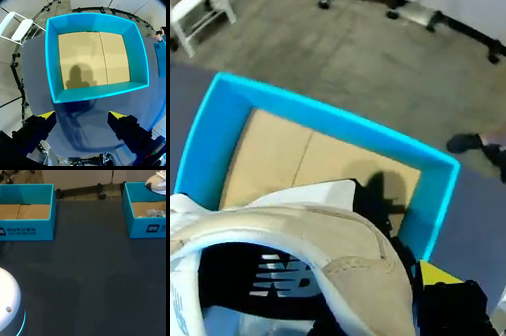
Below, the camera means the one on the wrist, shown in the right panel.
Would point (230, 189) be farther from the viewpoint than point (395, 148)? Return JSON.
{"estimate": true}
Estimate the distance between the camera and point (376, 51). I need it in centimeters. Return JSON.
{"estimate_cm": 121.4}
I'm checking: point (442, 91) further than 80 centimeters from the camera? Return JSON.
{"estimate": true}
